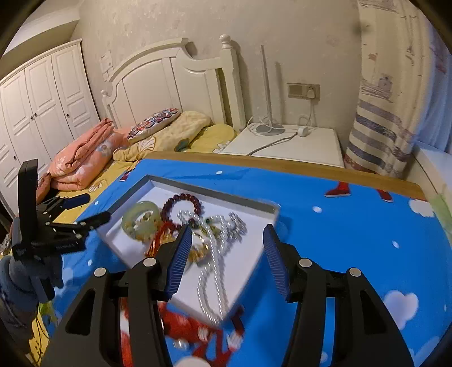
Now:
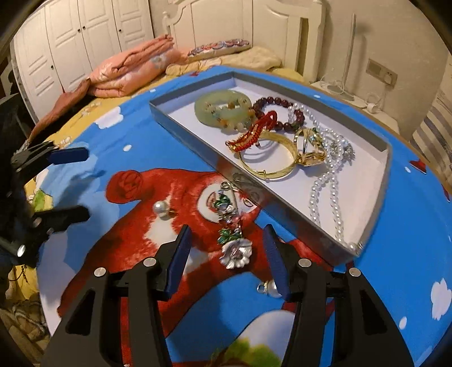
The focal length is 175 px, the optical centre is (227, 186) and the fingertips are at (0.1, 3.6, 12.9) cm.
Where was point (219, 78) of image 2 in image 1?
[140, 184]
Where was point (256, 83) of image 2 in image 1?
[166, 183]
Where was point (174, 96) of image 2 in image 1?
[109, 215]
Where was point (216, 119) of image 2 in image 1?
[135, 236]
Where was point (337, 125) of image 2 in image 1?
[230, 204]
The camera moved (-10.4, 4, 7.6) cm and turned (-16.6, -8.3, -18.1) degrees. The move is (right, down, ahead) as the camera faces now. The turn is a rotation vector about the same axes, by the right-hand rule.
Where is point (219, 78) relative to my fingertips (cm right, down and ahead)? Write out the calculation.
In image 1: (140, 184)
Lens distortion: too large to triangulate
Estimated depth ~ 26.8 cm
Right of the camera ~ -1.4 cm
Down from the camera ~ -19.4 cm
Offset = (right, down, depth) - fingertips = (-1.4, -19.4, 26.8) - (0.1, 3.6, 12.9) = (-1.5, -23.0, 13.9) cm
Would closing now pinch that exact spot? no
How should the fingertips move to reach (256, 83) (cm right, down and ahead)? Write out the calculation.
In image 1: (166, 183)
Lens distortion: too large to triangulate
Estimated depth ~ 25.8 cm
Right of the camera ~ 5.0 cm
Down from the camera ~ -17.7 cm
Offset = (right, down, depth) - fingertips = (5.0, -17.7, 25.8) - (0.1, 3.6, 12.9) = (4.9, -21.3, 12.9) cm
Would closing now pinch that exact spot? no
